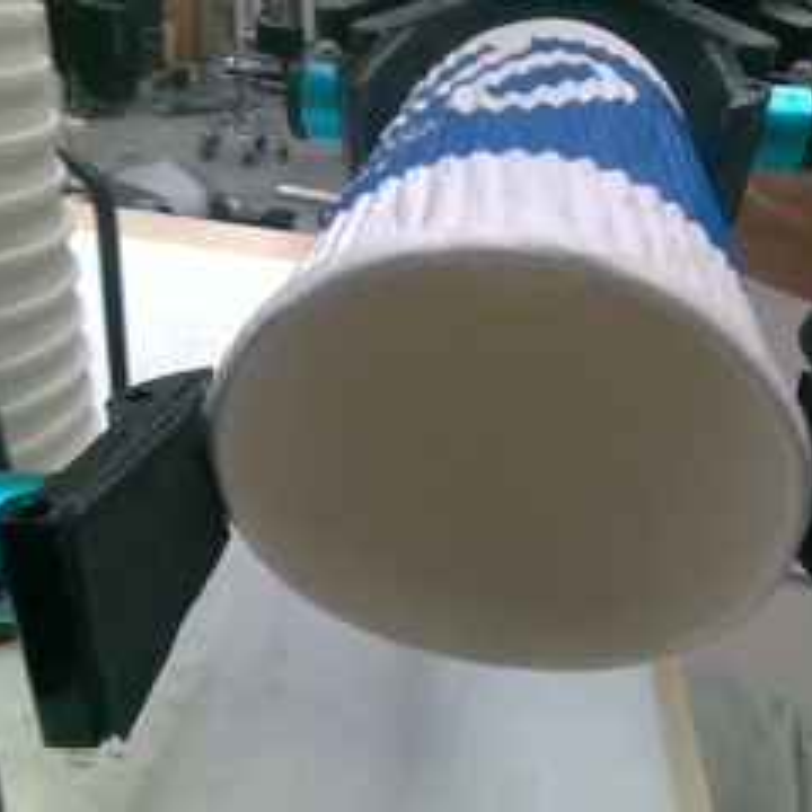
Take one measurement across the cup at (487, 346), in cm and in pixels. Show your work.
Physical size ≈ 6.0 cm
Opposite edges: (209, 411), (743, 288)
Apparent size = √((743 − 209)² + (411 − 288)²) = 548 px
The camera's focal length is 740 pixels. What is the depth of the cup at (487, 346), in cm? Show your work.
Depth = focal length × physical size / apparent size = 740 × 6.0 / 548 = 8.1 cm
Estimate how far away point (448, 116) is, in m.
0.092
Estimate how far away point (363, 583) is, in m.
0.094
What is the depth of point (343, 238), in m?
0.077
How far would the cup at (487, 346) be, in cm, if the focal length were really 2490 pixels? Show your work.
Depth = focal length × physical size / apparent size = 2490 × 6.0 / 548 = 27.3 cm
